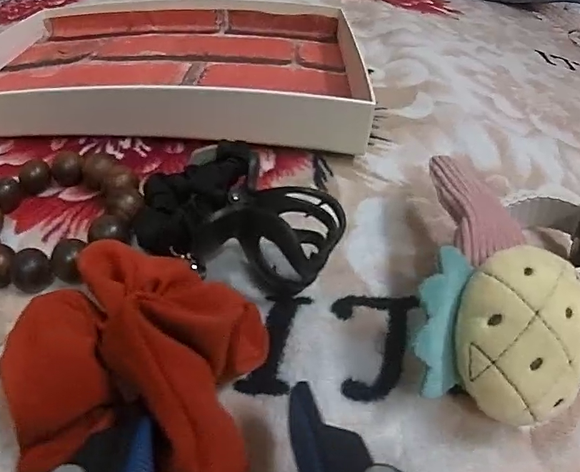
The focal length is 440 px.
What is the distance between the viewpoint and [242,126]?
249 mm

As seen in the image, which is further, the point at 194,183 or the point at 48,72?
the point at 48,72

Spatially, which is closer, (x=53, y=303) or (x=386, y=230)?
(x=53, y=303)

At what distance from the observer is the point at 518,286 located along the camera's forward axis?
13.1 centimetres

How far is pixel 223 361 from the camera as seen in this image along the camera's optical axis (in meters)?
0.118

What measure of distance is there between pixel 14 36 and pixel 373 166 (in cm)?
38.2

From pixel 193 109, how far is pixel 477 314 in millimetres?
185

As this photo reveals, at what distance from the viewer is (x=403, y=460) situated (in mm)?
125

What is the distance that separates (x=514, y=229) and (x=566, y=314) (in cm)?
5.0

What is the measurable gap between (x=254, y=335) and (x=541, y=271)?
0.326 feet

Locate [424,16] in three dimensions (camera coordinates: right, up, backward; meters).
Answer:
(0.189, 0.296, -0.523)

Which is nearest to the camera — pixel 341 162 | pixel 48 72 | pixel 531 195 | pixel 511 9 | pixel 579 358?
pixel 579 358

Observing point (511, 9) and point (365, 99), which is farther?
point (511, 9)

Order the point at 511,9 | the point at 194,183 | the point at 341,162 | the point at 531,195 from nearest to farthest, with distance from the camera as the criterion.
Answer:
the point at 194,183 < the point at 531,195 < the point at 341,162 < the point at 511,9

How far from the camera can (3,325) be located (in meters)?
0.146

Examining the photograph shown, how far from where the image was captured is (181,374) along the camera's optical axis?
0.105 m

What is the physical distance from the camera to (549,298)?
0.127 m

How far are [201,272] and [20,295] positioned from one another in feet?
0.262

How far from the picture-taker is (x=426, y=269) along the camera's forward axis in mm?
194

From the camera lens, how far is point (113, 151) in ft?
0.822

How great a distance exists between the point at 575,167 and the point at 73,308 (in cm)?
33.0

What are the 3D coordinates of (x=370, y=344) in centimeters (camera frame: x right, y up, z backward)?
(3.1, -4.0, -16.1)

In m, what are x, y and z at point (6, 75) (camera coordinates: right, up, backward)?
(-0.257, 0.159, -0.331)
